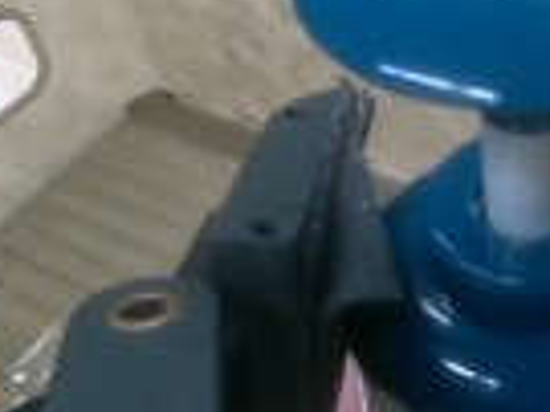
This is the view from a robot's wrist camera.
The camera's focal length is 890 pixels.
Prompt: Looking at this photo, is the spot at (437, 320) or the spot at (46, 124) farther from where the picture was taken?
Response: the spot at (46, 124)

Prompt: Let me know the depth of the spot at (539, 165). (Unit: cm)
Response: 6.2 centimeters

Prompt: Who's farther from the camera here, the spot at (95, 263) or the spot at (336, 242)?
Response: the spot at (95, 263)

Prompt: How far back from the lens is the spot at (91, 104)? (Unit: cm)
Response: 31.9 centimeters

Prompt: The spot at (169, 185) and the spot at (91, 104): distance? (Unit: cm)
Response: 4.3 centimeters

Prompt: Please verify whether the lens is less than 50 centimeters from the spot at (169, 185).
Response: yep

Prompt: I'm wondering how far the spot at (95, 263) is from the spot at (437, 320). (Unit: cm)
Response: 22.5 centimeters

